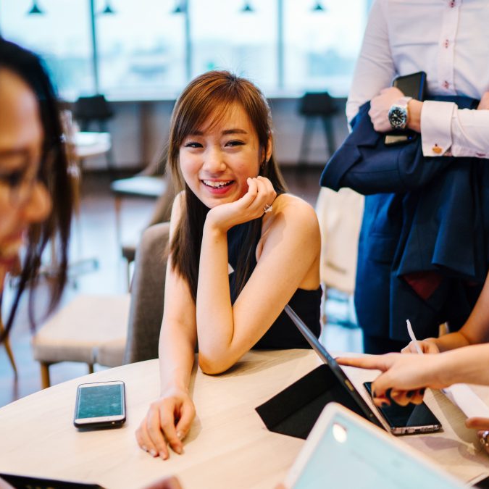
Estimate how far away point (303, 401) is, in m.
1.34
